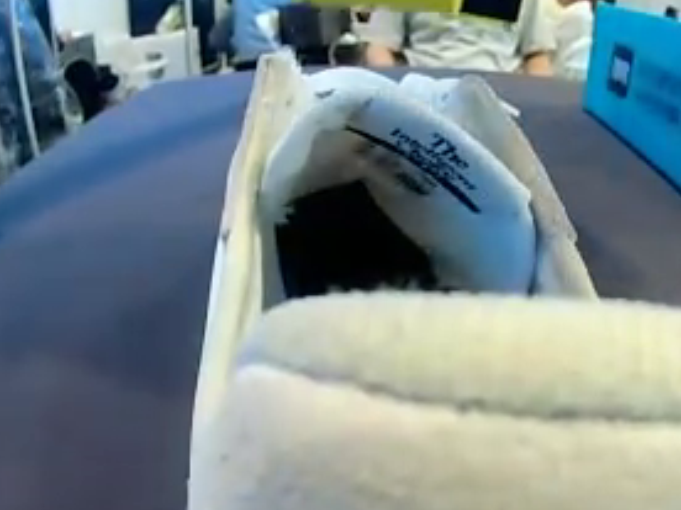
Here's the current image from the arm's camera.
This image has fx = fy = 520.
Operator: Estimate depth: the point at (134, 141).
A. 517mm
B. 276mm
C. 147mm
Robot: A.
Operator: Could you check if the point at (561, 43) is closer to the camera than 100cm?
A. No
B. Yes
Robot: A.
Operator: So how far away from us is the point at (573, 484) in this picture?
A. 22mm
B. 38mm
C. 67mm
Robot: B.
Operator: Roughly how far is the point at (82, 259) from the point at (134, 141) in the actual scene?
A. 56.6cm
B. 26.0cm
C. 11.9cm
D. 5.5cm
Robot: B.
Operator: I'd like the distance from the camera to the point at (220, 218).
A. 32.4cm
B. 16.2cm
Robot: A.
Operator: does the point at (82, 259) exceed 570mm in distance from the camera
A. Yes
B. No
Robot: B.
